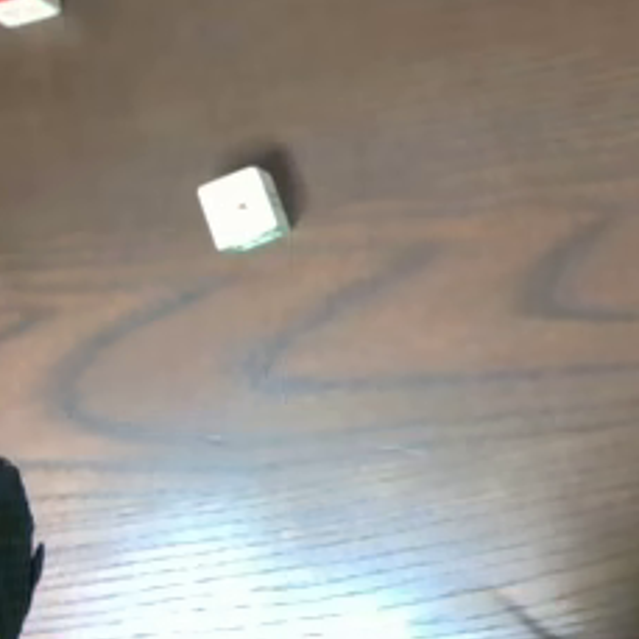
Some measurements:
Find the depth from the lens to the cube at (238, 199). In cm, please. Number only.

41.6

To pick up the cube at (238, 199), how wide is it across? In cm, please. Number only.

3.5

